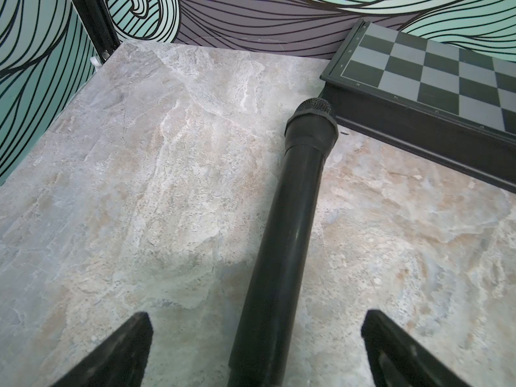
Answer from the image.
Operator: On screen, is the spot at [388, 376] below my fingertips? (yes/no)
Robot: Yes.
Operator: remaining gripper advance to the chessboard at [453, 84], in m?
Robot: Looks like 0.207 m.
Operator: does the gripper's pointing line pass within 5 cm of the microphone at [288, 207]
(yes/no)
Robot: yes
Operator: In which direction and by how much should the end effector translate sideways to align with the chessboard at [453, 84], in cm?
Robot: 22.1 cm to the right.
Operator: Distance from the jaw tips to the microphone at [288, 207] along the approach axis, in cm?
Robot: 7.4 cm.
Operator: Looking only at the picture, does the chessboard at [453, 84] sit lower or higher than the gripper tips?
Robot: In the picture, the chessboard at [453, 84] appears higher than the gripper tips.
